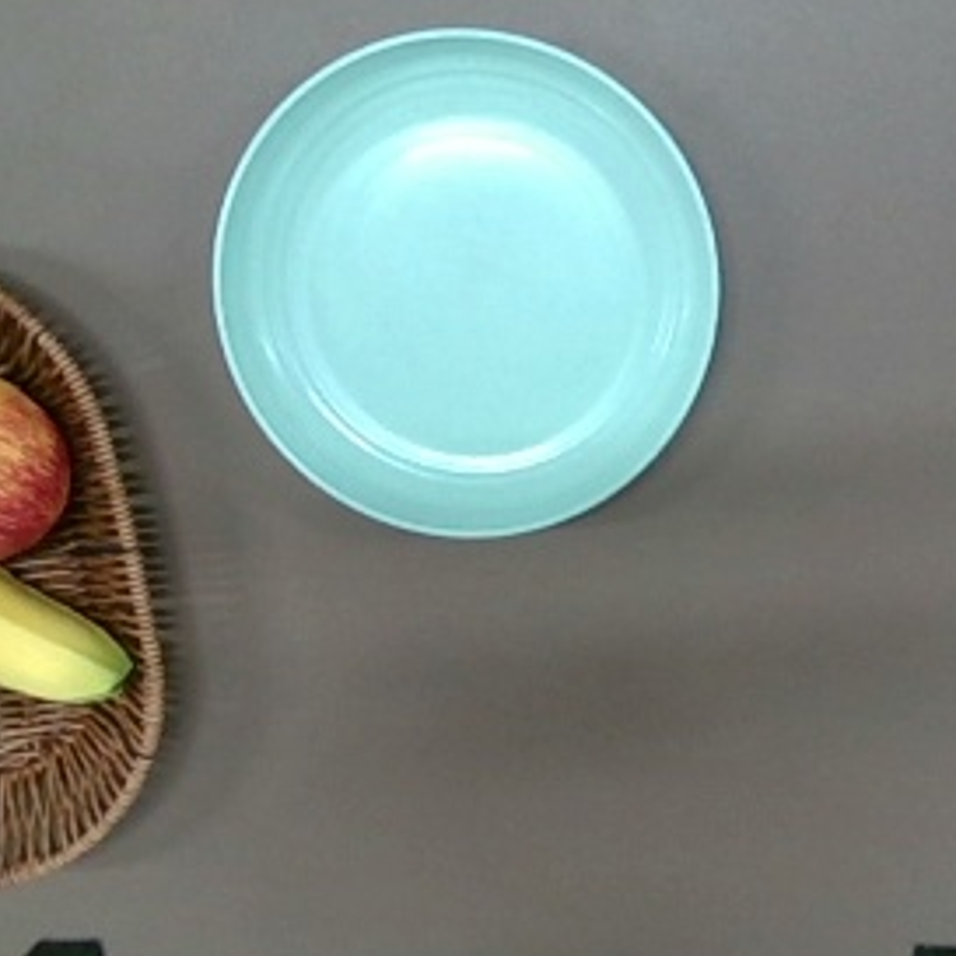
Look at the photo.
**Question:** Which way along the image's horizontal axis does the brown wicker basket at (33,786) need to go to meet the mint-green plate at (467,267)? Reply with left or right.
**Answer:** right

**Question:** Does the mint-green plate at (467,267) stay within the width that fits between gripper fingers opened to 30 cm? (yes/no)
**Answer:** yes

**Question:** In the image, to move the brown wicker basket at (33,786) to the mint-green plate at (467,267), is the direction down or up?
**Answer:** up

